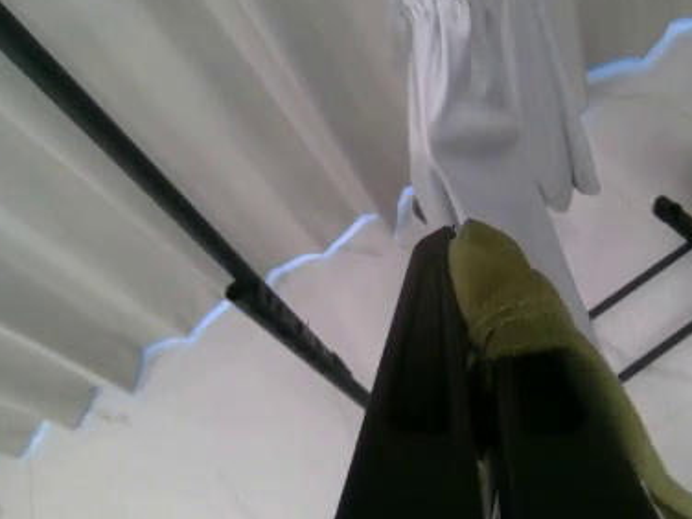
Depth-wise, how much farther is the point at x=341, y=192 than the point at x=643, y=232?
23cm
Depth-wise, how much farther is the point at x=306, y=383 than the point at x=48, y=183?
22cm
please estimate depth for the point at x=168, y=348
165cm
